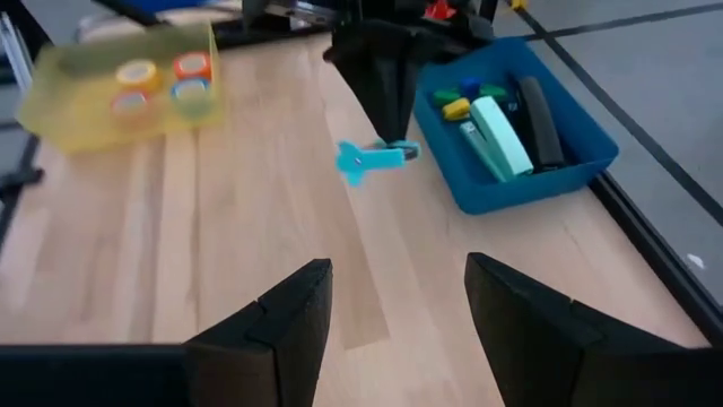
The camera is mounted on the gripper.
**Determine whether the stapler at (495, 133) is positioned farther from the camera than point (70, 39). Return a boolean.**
False

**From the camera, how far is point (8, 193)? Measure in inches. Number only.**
18.9

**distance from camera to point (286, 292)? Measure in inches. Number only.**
3.1

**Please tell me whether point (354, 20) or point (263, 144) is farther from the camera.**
point (263, 144)

